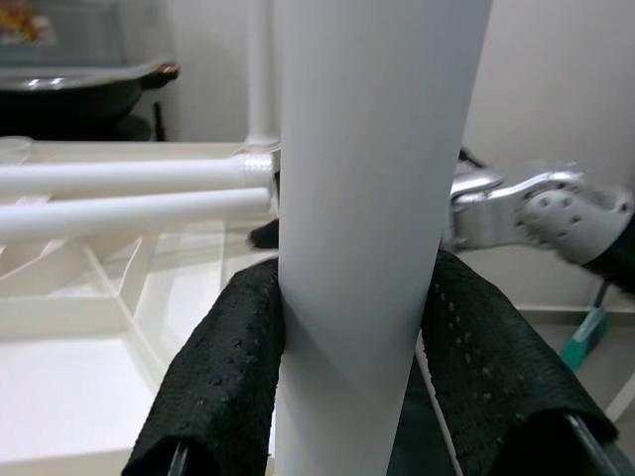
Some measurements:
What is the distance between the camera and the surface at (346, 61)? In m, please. 0.06 m
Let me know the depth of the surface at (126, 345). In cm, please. 27 cm
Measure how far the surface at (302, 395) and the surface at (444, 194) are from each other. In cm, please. 6 cm
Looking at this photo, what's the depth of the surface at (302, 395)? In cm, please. 9 cm
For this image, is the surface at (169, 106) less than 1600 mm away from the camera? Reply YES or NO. YES
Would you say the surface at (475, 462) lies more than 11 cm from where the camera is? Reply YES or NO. NO
